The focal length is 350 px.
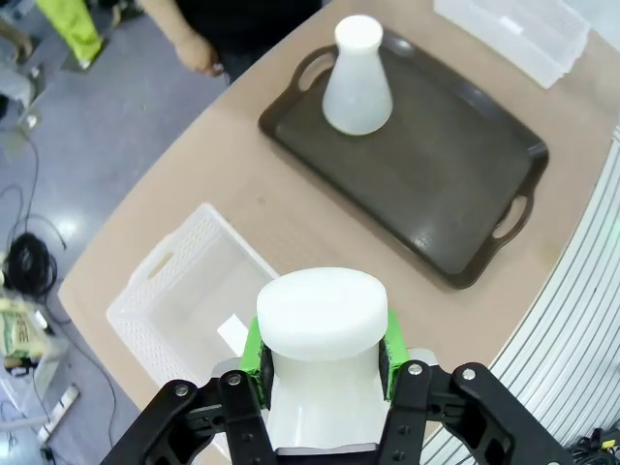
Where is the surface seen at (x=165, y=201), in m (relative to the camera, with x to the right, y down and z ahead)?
(-0.225, -0.056, 0.515)

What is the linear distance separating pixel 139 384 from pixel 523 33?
94.0 centimetres

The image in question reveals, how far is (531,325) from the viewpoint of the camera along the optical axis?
472 mm

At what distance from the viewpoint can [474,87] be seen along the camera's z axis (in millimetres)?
487

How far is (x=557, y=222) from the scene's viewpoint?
46.4 centimetres

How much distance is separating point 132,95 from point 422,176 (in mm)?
1597

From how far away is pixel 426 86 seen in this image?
0.52m

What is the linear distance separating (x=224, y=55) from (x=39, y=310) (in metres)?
1.48

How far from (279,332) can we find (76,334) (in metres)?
1.64

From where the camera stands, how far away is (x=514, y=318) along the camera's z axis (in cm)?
44.5

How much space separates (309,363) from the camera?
124 millimetres

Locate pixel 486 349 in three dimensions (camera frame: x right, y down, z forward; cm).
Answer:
(25.2, 15.9, 44.0)

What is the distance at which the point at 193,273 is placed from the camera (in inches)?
19.18

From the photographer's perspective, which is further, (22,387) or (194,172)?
(22,387)

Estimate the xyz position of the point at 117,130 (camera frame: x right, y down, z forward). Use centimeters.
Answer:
(-93.0, -51.9, 148.0)

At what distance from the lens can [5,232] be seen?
1.44 meters

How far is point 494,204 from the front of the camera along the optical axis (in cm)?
47.4

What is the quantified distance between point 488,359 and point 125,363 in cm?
54.2

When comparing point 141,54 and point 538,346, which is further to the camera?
point 141,54

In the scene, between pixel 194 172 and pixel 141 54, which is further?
pixel 141 54

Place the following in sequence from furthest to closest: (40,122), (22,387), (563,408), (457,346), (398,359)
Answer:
(40,122) → (22,387) → (563,408) → (457,346) → (398,359)

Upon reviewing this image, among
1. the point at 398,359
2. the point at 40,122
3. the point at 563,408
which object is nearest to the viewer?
the point at 398,359

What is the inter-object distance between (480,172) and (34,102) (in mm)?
2379
